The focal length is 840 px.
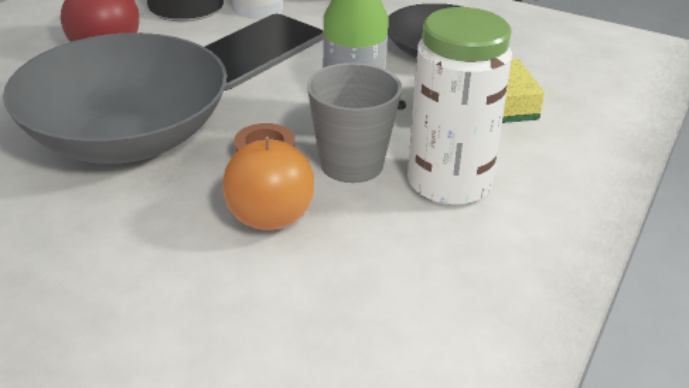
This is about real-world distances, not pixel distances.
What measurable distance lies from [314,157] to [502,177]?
15.6cm

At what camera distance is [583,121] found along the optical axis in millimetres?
764

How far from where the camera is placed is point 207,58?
0.743m

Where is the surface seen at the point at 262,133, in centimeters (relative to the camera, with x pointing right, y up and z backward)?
(-6.9, 5.1, -70.8)

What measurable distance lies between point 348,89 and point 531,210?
0.176m

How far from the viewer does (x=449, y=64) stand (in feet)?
1.917

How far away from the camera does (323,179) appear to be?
2.241 ft

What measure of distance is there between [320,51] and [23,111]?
0.305m

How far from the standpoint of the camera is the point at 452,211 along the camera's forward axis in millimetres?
653

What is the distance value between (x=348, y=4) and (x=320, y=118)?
0.098 m

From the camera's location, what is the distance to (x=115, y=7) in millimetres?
802

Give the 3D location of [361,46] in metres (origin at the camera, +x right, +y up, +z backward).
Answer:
(0.014, 0.120, -0.679)

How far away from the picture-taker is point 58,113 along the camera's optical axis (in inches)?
28.67

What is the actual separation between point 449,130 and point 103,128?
1.013 ft

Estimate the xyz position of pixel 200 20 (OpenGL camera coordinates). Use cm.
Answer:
(-15.9, 19.0, -91.4)

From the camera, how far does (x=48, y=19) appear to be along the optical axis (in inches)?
35.74

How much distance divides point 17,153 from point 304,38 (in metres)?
0.312

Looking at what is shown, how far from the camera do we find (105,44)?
2.504ft
